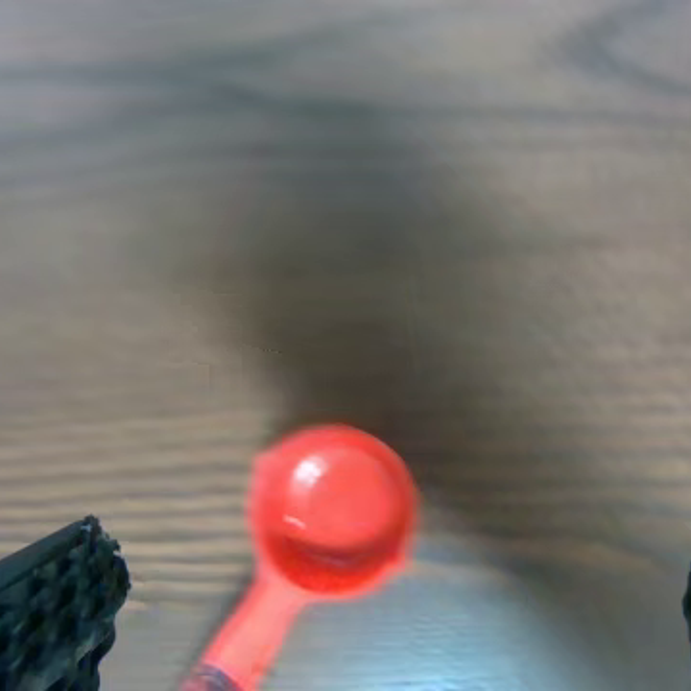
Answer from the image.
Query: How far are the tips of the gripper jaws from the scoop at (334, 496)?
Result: Roughly 16.6 centimetres
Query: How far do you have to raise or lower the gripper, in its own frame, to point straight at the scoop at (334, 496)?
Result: 9.6 centimetres down
